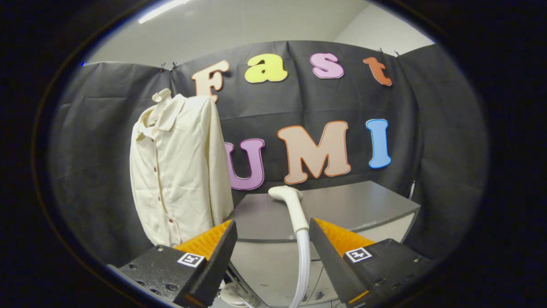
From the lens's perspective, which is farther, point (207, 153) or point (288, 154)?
point (288, 154)

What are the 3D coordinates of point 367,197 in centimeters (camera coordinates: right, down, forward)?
(31.6, 16.5, 39.7)

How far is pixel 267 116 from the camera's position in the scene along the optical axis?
2.337 feet

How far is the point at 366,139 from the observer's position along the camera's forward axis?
0.648m

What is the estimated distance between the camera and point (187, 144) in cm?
33.2

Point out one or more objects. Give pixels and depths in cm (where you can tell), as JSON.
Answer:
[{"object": "grey table", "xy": [361, 204], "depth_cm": 35.0}, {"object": "long strip light", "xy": [175, 4]}, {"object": "black cloth wall", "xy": [98, 164]}, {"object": "cream shirt", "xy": [178, 168], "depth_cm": 32.9}, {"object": "garment steamer", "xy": [293, 209]}, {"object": "pale hose", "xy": [303, 269]}]

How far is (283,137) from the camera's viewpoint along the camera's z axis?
711 mm

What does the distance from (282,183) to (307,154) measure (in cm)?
21.1

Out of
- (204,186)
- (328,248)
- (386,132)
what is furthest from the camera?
(386,132)

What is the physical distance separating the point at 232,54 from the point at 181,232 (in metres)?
1.086

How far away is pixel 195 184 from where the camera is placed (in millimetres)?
323

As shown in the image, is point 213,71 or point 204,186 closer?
point 204,186

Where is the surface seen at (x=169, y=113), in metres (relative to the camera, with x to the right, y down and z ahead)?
(-0.313, -0.142, 0.343)

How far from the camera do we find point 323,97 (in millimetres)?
664

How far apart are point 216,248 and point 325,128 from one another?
2.312ft

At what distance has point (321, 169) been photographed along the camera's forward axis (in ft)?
2.297

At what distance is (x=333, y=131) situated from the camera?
67.4cm

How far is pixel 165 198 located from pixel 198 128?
25.6 cm
